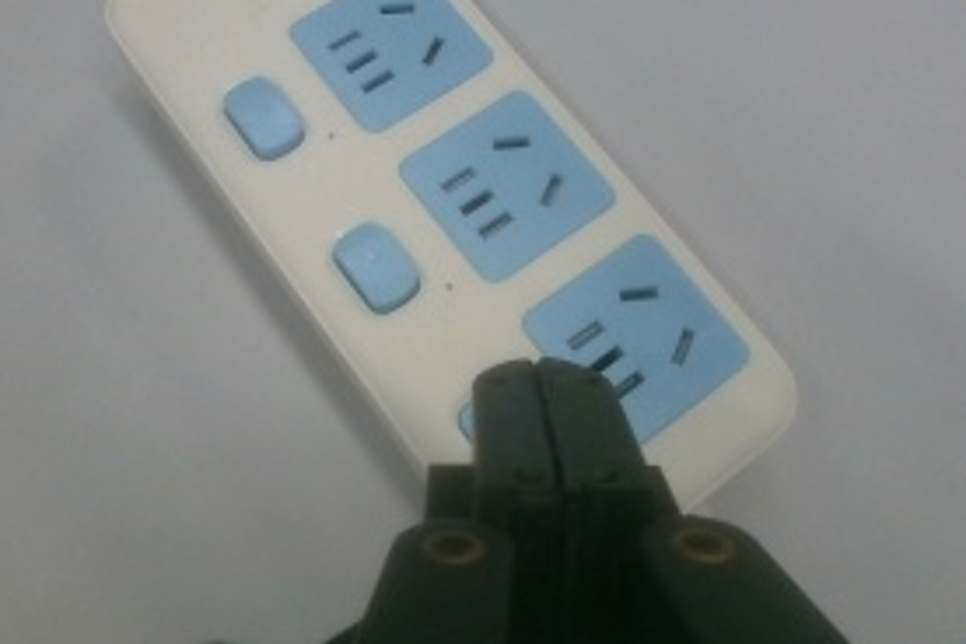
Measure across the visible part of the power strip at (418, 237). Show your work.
Actual span ≈ 7.0 cm
Opposite edges: (320, 321), (568, 111)
Apparent span = √((568 - 320)² + (321 - 111)²) = 325 px
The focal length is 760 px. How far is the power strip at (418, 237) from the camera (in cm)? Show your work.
Distance from the camera = focal length × actual span / apparent span = 760 × 7.0 / 325 = 16.4 cm
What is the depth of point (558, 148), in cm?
16.2
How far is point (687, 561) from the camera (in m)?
0.07
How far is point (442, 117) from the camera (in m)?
0.16
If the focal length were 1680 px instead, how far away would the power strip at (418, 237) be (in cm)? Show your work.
Distance from the camera = focal length × actual span / apparent span = 1680 × 7.0 / 325 = 36.2 cm
